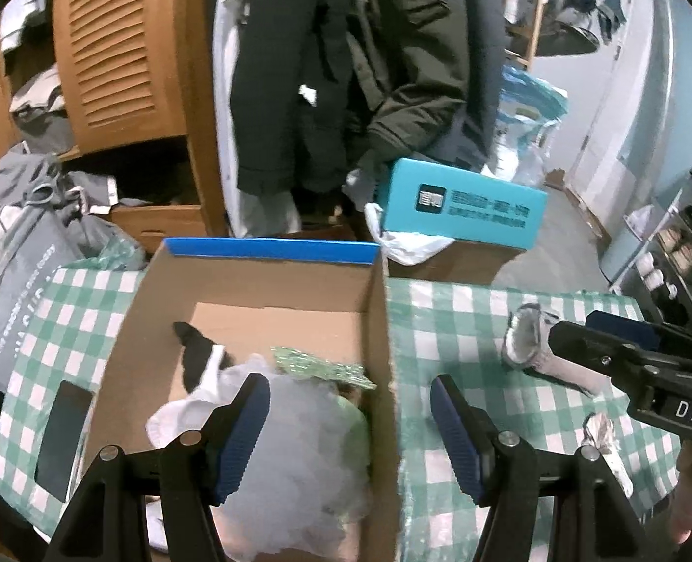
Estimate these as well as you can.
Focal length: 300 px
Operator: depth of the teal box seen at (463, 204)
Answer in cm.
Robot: 51.3 centimeters, roughly.
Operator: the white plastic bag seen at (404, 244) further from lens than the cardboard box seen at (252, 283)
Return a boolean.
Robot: true
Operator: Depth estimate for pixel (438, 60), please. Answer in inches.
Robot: It's roughly 14.9 inches from the lens.
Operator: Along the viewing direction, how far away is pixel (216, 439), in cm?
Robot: About 7.0 centimeters from the camera.
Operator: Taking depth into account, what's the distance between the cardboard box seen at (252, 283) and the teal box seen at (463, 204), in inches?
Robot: Looks like 15.7 inches.
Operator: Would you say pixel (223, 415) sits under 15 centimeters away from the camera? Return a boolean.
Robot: true
